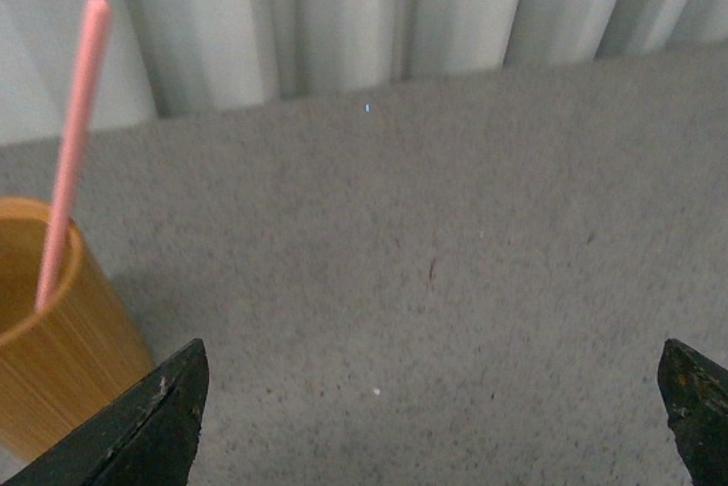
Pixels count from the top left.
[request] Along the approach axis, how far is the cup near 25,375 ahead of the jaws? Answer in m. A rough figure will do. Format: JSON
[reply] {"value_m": 0.08}
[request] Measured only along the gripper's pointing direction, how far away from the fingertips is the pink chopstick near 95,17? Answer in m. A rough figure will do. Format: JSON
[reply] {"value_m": 0.13}
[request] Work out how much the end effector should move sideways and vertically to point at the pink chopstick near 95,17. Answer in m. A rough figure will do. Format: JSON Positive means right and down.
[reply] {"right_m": -0.11, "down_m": -0.04}
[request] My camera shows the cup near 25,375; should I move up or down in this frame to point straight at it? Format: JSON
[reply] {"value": "down"}
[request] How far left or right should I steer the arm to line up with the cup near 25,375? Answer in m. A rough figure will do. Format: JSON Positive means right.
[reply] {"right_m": -0.15}
